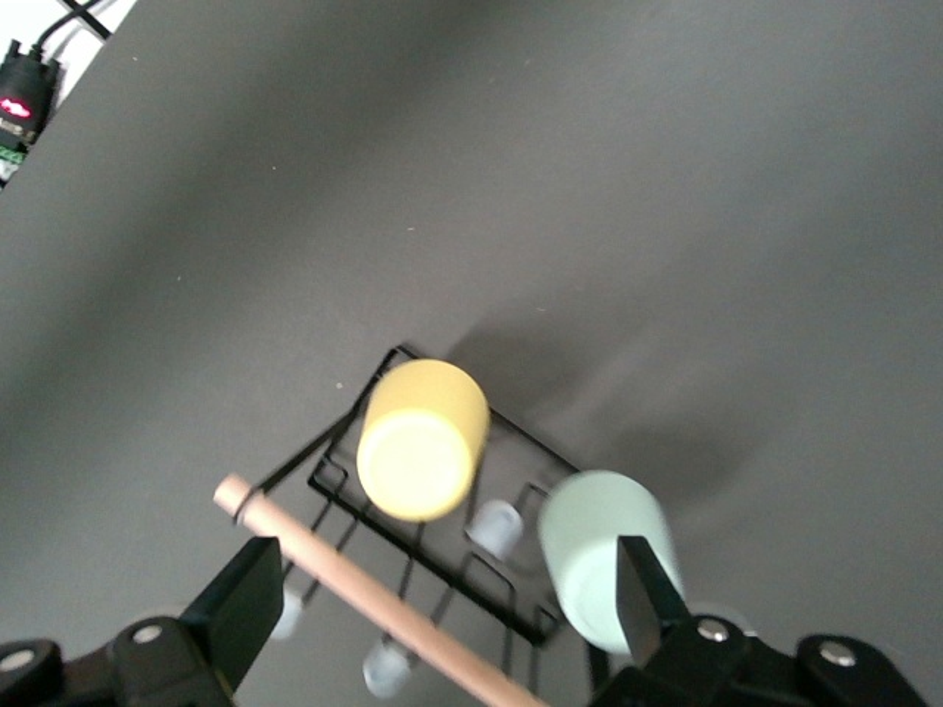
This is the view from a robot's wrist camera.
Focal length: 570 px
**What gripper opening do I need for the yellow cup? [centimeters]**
5.9 centimeters

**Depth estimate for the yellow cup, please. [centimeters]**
27.1 centimeters

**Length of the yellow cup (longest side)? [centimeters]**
8.9 centimeters

